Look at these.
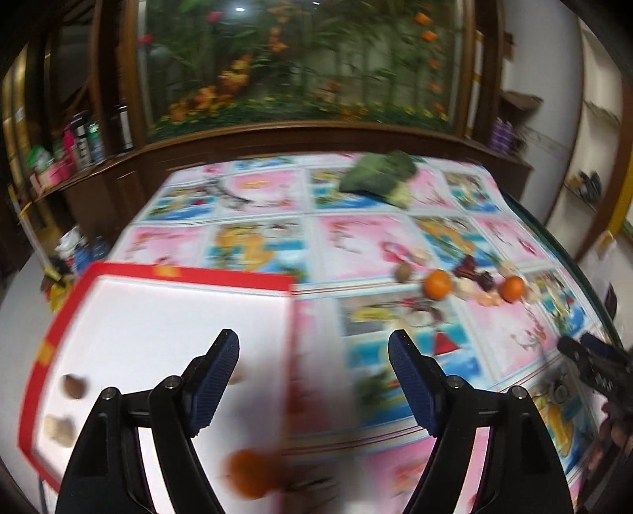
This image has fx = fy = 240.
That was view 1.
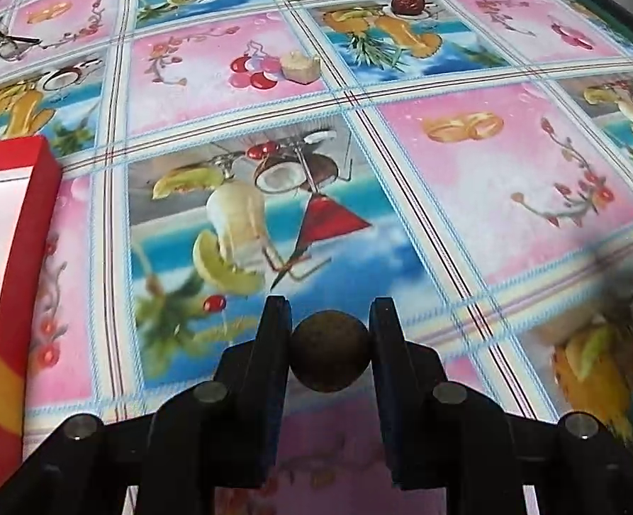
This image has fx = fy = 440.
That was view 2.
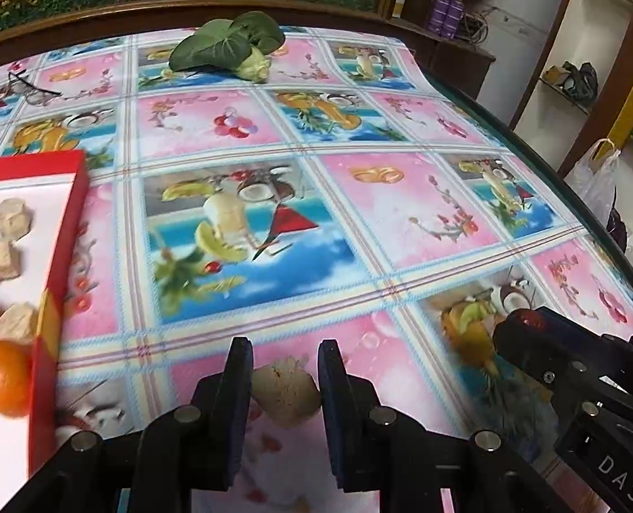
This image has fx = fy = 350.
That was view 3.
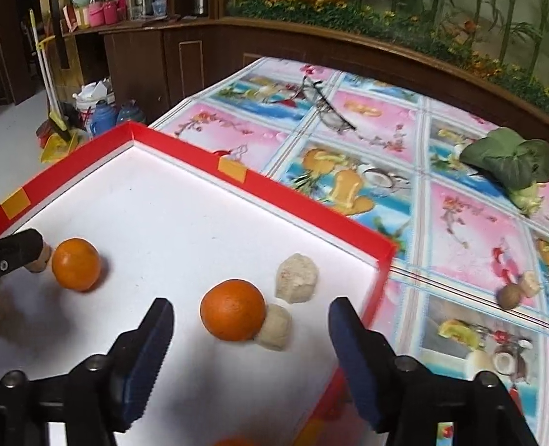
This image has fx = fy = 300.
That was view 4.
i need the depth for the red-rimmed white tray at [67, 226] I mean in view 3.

About 156 mm.

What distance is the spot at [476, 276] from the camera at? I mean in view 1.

About 237 mm.

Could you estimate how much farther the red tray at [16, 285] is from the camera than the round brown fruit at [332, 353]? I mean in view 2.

About 34 mm.

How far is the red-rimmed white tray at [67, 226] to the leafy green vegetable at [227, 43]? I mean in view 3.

About 290 mm.

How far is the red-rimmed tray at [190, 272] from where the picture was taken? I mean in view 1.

About 211 mm.

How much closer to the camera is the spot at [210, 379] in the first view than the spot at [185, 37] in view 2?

206 mm.

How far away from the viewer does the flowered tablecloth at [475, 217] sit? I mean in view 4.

About 255 mm.

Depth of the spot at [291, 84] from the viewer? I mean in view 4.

About 416 mm.

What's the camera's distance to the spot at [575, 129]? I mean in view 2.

About 227 mm.

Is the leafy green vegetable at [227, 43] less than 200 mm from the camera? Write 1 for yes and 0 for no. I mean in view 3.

0

